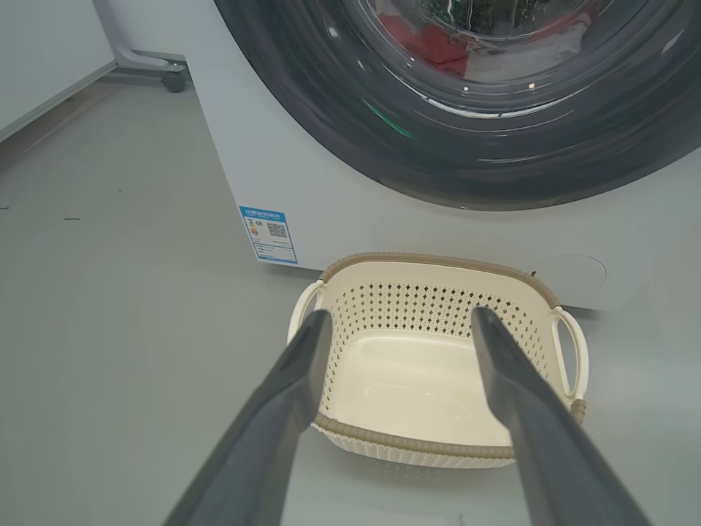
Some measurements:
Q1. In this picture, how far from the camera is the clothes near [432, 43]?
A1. 340mm

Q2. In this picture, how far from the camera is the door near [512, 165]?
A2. 326mm

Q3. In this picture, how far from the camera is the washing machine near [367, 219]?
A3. 463mm

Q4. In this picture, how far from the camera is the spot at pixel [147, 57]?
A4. 1033mm

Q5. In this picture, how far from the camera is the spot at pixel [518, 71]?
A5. 320mm

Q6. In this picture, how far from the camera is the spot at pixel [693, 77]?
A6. 240mm

